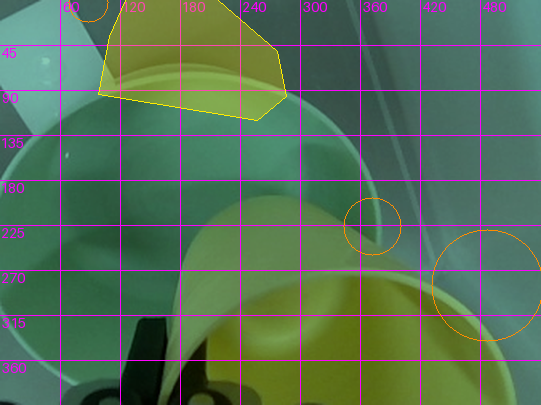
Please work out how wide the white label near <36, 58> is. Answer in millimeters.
35 mm
